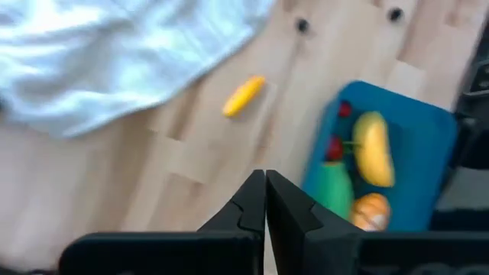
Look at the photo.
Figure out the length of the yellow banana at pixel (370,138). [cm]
Approximately 8.9 cm
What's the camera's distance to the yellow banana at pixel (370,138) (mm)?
Approximately 288 mm
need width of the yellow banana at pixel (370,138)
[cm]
Approximately 3.9 cm
